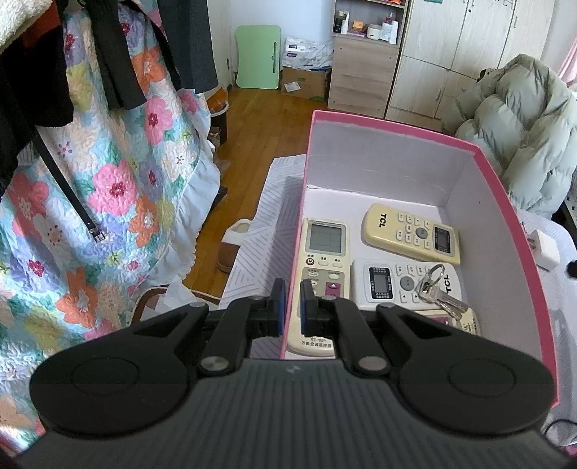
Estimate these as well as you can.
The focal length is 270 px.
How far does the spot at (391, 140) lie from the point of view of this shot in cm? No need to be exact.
27 centimeters
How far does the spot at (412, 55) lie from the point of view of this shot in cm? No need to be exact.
144 centimeters
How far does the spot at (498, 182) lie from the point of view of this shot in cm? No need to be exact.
21 centimeters
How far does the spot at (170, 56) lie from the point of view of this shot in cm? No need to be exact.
72 centimeters
